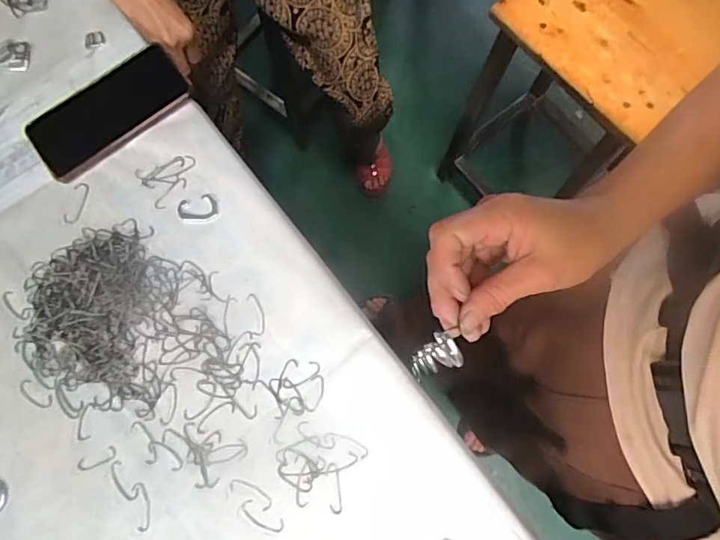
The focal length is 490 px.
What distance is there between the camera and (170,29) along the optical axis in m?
0.56

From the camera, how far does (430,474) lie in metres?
0.43

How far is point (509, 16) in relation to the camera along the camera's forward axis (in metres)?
0.72

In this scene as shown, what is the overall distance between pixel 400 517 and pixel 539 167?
3.426 feet

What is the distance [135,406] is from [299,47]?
63.7 cm

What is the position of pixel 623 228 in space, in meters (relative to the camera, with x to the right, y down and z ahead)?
(0.154, -0.024, 0.287)

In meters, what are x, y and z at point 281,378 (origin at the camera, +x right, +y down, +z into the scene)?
(-0.072, 0.100, 0.449)

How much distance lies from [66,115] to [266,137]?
0.79 m

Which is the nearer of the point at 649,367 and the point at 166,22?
the point at 649,367

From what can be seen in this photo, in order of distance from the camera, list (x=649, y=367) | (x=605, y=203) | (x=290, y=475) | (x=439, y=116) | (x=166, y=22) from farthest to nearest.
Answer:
(x=439, y=116), (x=166, y=22), (x=290, y=475), (x=649, y=367), (x=605, y=203)

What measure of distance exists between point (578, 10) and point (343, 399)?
0.66 m

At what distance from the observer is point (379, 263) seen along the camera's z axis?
135.3 cm

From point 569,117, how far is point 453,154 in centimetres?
32.4

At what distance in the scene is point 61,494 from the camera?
0.43 metres

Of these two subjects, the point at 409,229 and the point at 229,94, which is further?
the point at 409,229

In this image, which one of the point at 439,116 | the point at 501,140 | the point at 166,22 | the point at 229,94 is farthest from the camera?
the point at 439,116

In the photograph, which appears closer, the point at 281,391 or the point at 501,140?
the point at 281,391

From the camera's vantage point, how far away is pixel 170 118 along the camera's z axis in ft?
1.66

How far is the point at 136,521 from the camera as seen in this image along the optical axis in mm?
425

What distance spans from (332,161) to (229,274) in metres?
0.90

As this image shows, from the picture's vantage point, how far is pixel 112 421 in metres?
0.44

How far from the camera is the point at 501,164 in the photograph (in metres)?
1.24

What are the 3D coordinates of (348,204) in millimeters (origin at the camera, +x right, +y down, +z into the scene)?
(-32, -180, 1344)
